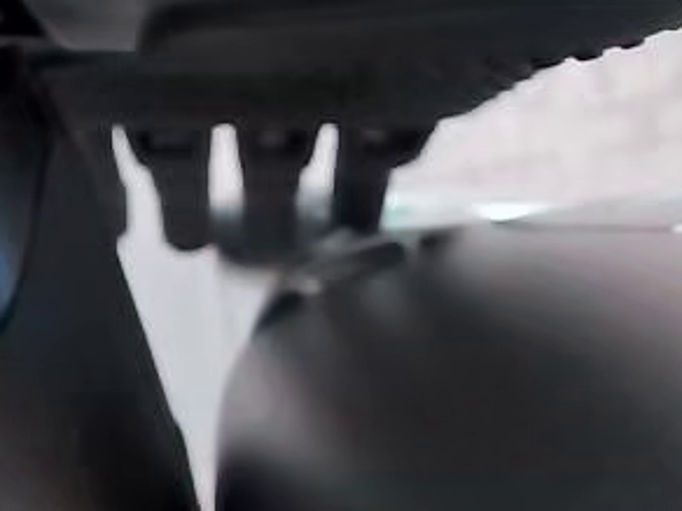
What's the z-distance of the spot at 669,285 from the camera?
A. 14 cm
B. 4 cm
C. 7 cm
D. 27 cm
C. 7 cm
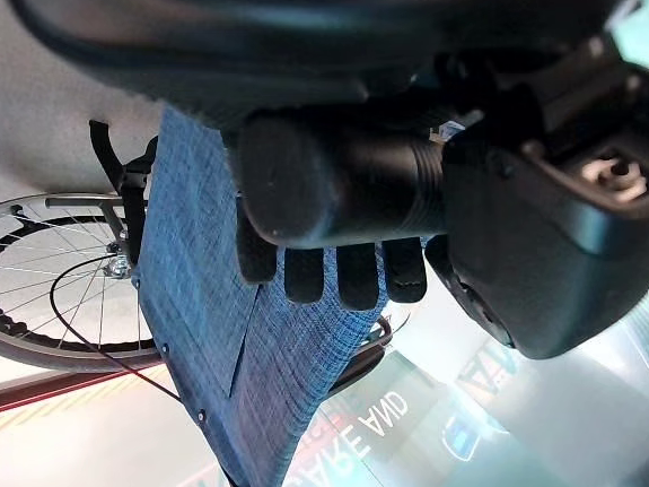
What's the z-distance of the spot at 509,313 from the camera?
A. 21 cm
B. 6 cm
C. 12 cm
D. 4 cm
B. 6 cm
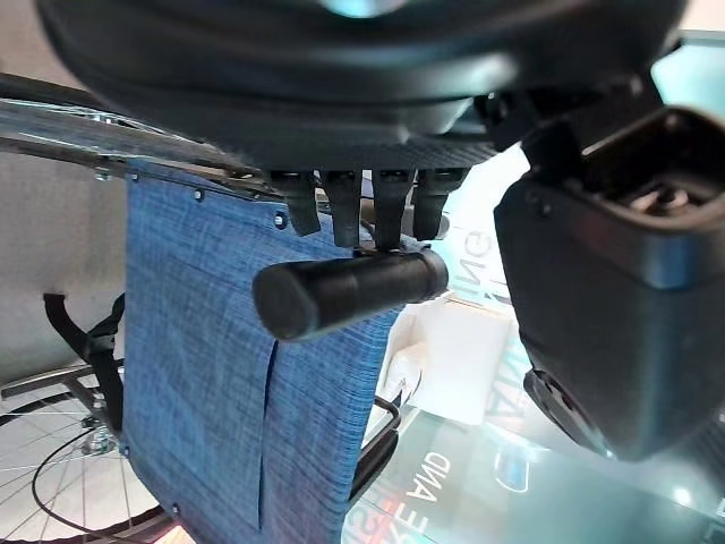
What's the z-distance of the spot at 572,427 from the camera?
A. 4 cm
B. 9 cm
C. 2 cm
B. 9 cm
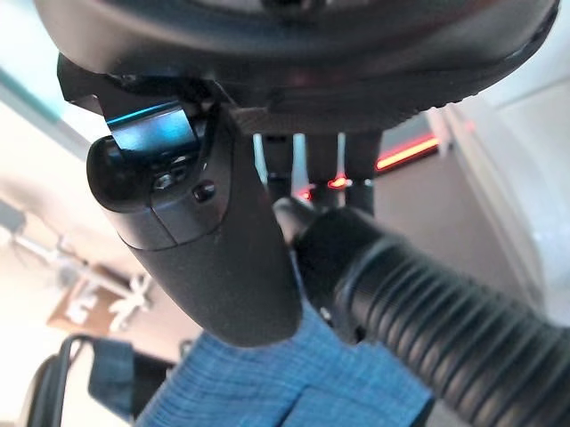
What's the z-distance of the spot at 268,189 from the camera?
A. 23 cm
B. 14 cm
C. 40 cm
B. 14 cm
